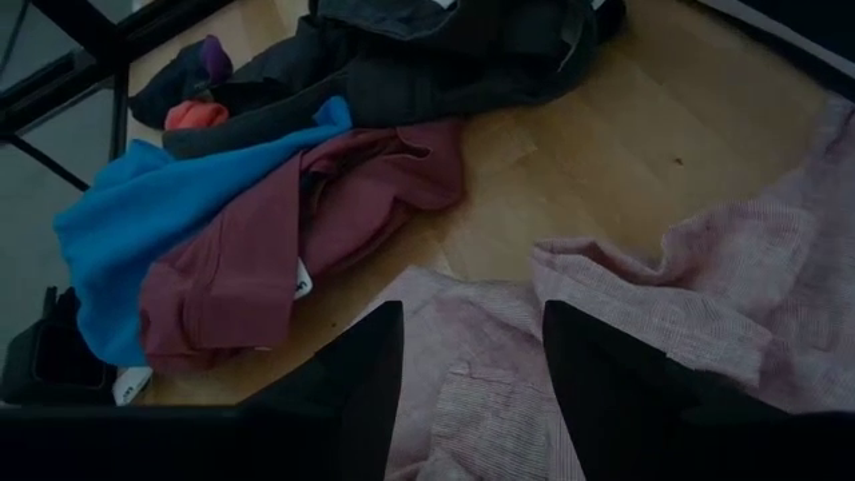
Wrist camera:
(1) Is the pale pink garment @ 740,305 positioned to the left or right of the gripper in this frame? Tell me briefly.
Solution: The answer is right.
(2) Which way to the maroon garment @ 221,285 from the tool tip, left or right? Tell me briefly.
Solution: Left, as far as I can tell.
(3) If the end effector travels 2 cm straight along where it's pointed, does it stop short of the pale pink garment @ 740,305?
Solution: yes
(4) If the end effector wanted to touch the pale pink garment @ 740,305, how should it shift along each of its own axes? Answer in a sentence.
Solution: Go 11.0 cm to the right, 2.6 cm down and 5.2 cm forward.
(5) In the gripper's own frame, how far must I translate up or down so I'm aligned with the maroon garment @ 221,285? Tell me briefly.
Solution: Move the gripper 4.6 cm down.
